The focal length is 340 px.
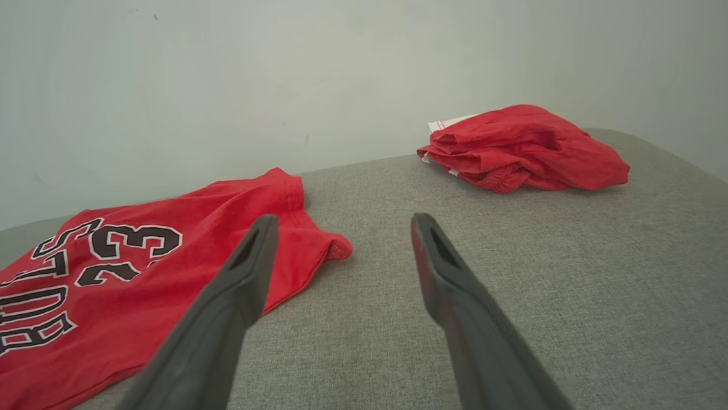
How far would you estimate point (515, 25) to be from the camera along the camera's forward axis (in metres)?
0.481

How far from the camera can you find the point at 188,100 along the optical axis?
0.537 m

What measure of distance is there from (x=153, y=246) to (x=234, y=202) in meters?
0.088

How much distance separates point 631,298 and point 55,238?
0.459 meters

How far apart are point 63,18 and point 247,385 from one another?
626 mm

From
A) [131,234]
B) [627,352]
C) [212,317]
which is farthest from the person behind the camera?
[131,234]

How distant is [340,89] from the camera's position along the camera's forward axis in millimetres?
529

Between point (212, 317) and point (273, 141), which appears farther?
point (273, 141)

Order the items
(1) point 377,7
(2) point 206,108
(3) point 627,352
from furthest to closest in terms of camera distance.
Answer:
(2) point 206,108 > (1) point 377,7 > (3) point 627,352

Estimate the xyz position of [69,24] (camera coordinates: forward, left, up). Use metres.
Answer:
(0.480, 0.460, 0.280)

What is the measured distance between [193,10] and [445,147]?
431 mm

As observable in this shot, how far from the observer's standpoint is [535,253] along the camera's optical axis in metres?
0.240

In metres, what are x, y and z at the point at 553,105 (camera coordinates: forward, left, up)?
(0.538, -0.307, 0.161)

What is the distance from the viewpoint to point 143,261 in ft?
0.980

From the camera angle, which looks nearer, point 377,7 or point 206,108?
point 377,7

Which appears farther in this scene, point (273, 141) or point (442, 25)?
point (273, 141)

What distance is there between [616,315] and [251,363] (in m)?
0.214

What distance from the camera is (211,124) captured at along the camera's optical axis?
557 mm

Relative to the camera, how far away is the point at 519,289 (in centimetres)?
21.7

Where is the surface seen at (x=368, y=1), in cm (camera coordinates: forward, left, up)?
(46.6, -0.6, 29.3)

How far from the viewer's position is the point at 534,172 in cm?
29.0

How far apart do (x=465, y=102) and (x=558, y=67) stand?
5.79 inches

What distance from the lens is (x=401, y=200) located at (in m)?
0.325
